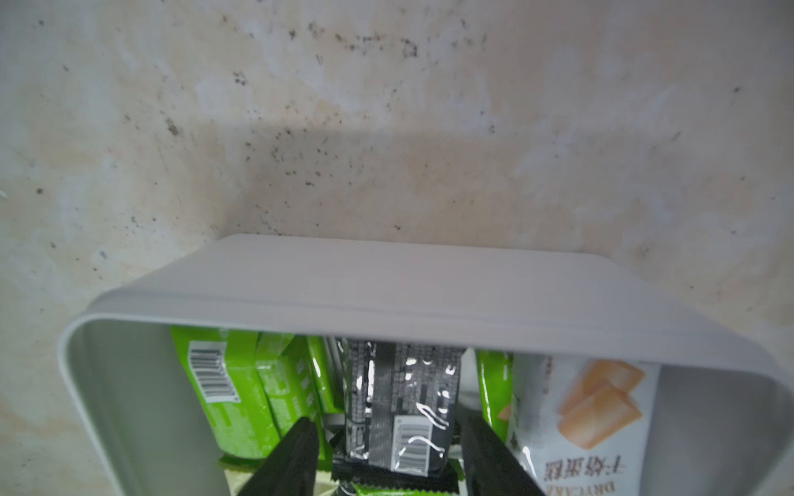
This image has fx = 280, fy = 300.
### Would the tool's pointing direction hit within 39 millimetres of the white packet at column 583, row 401?
no

### Operator question: is the green packet at column 492, row 393 on the right of the gripper?
yes

### Along the approach axis only, how far from the fingertips to the green packet at column 492, row 393?
11 millimetres

### If I'm looking through this camera, how far away is the white packet at column 583, row 401?
91 millimetres

